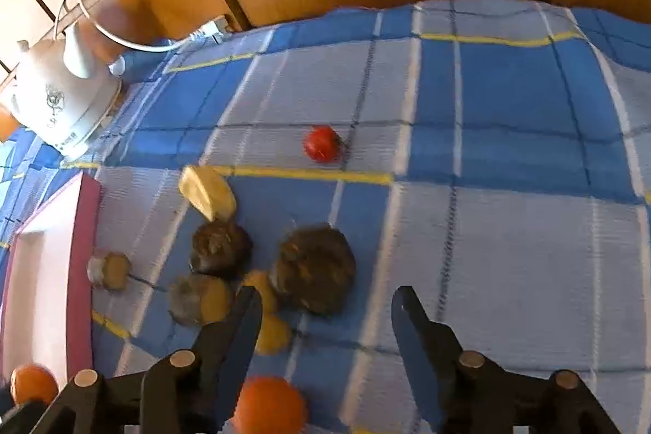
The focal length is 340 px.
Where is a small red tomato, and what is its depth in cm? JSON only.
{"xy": [322, 143], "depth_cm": 23.2}
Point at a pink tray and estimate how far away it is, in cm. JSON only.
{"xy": [53, 262], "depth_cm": 29.3}
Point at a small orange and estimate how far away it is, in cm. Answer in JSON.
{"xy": [270, 416], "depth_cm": 13.5}
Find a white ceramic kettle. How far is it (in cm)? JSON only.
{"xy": [62, 93], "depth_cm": 32.9}
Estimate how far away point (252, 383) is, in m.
0.152
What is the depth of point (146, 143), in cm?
33.0
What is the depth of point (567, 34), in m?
0.216
